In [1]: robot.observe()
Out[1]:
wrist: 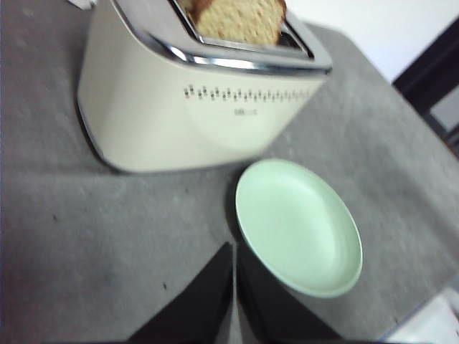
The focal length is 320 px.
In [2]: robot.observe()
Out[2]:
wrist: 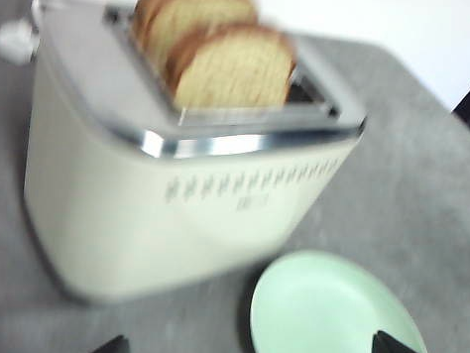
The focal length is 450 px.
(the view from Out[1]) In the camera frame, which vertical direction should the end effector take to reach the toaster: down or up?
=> up
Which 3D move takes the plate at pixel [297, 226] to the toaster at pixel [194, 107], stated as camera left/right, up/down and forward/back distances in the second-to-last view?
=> left by 12.8 cm, up by 13.8 cm, back by 15.7 cm
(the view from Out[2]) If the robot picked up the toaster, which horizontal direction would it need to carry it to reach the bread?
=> right
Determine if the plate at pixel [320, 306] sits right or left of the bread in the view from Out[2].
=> right
